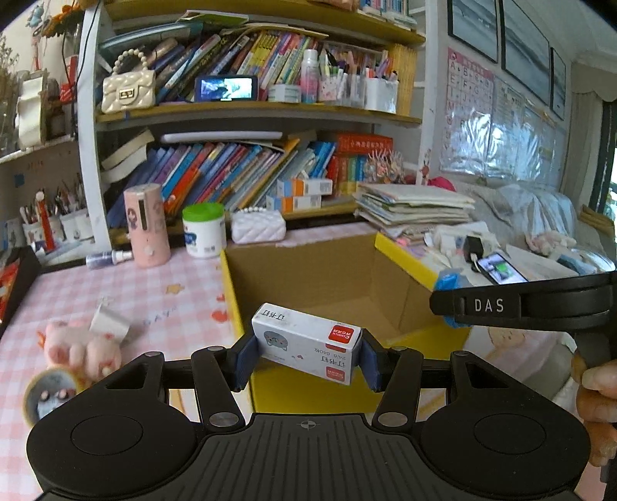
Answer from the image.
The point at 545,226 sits 153.3 cm from the camera.
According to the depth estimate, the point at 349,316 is 43.2 cm from the camera.
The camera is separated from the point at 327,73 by 62.4 cm.
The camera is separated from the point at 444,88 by 109.0 cm.
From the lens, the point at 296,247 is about 39.1 cm away.
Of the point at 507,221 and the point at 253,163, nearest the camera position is the point at 253,163.
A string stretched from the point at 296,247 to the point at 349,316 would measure 13.5 cm.
